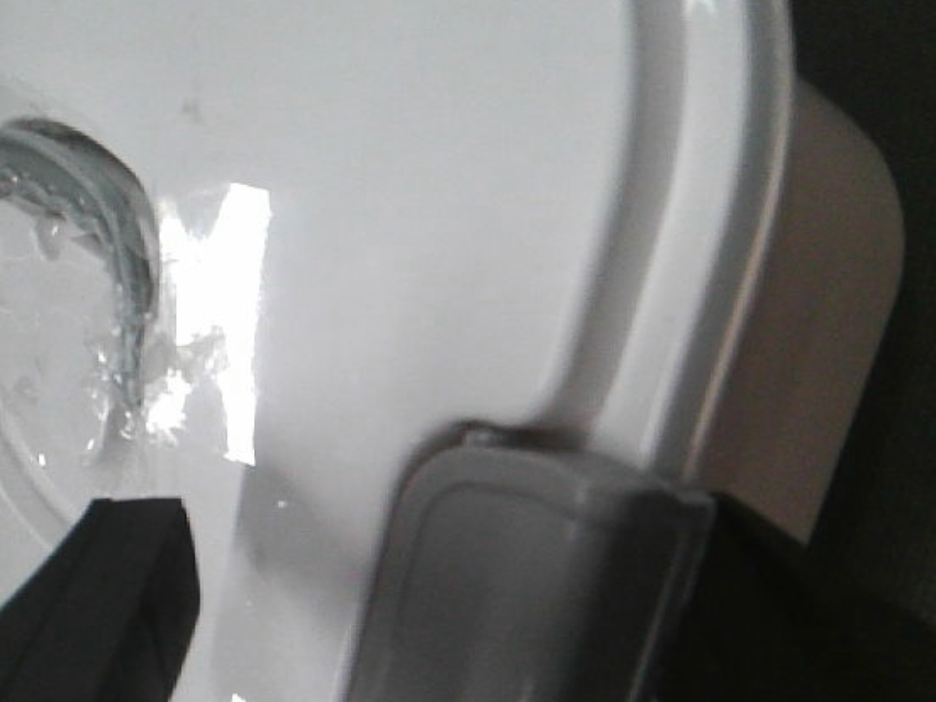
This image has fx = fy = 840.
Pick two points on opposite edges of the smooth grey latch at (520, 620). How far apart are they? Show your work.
Physical size ≈ 3.4 cm
Endpoints: (376, 585), (657, 655)
Apparent size = √((657 - 376)² + (655 - 585)²) = 290 px
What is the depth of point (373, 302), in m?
0.110
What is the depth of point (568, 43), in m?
0.088
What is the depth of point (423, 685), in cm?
9.9
